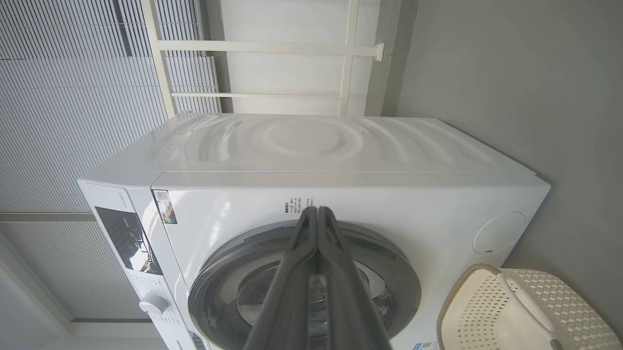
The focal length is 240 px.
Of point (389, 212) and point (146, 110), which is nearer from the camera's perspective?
point (389, 212)

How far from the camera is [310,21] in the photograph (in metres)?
1.062

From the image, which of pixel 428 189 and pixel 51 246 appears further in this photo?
pixel 51 246

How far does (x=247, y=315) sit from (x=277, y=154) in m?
0.376

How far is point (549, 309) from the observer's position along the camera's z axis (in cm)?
34.1

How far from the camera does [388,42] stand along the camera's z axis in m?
1.005

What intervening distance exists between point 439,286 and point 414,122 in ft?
1.661

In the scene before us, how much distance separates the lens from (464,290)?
0.500m

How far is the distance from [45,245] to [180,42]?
1.727 meters

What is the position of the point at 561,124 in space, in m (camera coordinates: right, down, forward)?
(0.459, -0.127, 0.410)

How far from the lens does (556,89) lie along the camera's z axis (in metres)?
0.417

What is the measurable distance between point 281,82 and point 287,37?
200 millimetres

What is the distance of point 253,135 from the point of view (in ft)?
1.921

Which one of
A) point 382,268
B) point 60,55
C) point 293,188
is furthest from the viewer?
point 60,55

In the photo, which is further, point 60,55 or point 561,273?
point 60,55

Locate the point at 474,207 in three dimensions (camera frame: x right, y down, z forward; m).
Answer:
(0.296, 0.024, 0.422)

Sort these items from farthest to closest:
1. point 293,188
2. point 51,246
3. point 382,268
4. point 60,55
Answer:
1. point 51,246
2. point 60,55
3. point 382,268
4. point 293,188

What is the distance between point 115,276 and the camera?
1.761 m

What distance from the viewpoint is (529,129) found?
0.474m

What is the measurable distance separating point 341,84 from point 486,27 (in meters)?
0.668

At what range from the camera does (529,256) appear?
473 millimetres

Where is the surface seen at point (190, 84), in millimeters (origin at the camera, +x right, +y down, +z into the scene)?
(-584, -540, 1160)

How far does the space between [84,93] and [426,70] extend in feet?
5.066
